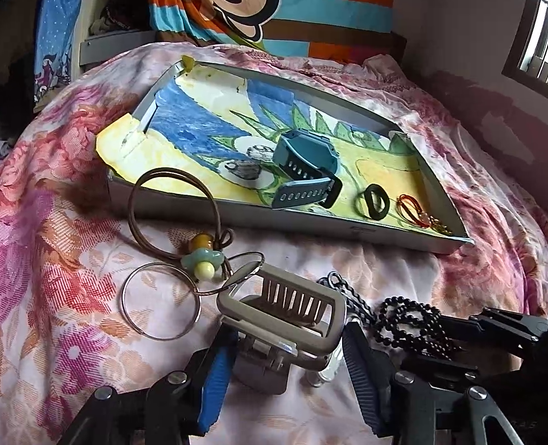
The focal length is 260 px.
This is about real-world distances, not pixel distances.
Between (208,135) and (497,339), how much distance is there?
30.0cm

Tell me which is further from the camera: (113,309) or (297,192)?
(297,192)

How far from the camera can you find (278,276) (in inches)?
5.05

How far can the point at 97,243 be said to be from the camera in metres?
0.133

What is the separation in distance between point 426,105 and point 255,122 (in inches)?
48.41

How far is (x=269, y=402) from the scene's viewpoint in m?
0.107

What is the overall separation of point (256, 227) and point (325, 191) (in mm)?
54

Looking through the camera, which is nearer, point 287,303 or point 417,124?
point 287,303

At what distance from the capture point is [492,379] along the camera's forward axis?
0.294ft

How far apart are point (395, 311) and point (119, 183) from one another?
21.0 centimetres

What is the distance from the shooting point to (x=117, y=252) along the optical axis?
13.5 centimetres

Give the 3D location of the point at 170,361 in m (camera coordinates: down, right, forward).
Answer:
(0.066, -0.053, 0.108)

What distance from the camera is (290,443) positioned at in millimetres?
90

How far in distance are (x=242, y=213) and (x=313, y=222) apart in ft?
0.165

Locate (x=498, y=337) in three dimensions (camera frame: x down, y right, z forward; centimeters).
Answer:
(7.1, 15.3, 11.4)

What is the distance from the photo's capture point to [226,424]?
0.090 meters

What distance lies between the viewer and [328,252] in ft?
0.626

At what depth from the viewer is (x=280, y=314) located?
0.135 meters

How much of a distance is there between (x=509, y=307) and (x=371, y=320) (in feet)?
0.567

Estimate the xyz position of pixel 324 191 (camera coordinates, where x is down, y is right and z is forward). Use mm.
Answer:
(-22, 34, 176)

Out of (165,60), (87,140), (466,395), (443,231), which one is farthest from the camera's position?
(165,60)

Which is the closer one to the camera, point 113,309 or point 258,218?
point 113,309

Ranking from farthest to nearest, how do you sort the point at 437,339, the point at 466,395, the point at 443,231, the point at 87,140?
the point at 443,231 → the point at 87,140 → the point at 437,339 → the point at 466,395
